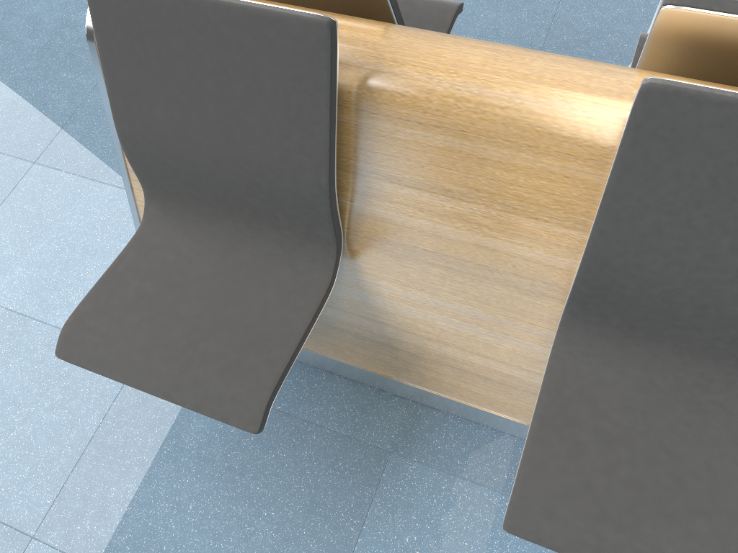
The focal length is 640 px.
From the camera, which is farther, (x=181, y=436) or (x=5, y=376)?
(x=5, y=376)

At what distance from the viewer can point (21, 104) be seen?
91.0 inches

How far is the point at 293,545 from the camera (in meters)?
1.47

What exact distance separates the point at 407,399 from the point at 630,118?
3.04 feet

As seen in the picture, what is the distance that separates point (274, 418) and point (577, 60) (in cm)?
109

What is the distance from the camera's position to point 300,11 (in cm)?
104

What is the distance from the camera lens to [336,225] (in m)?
1.30

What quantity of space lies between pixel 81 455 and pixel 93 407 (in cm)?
13

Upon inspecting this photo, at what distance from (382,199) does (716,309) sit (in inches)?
24.4

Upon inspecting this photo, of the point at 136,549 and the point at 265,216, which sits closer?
the point at 265,216

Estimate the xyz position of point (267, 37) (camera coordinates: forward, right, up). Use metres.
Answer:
(1.07, -0.17, 0.40)

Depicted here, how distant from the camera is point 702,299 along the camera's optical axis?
105 cm

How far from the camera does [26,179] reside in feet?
6.97

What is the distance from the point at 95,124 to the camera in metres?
2.22

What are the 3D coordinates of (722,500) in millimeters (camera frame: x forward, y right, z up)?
(1066, 589, -374)

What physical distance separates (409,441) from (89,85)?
5.72ft

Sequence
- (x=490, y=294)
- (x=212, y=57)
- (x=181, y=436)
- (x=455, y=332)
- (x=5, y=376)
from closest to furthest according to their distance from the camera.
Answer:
(x=212, y=57) < (x=490, y=294) < (x=455, y=332) < (x=181, y=436) < (x=5, y=376)

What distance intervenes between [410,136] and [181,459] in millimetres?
1000

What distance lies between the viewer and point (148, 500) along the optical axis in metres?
1.56

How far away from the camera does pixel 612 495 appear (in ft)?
3.54

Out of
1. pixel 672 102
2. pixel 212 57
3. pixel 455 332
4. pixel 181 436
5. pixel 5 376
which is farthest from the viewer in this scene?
pixel 5 376

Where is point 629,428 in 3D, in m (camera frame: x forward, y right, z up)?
(1.15, 0.47, -0.27)
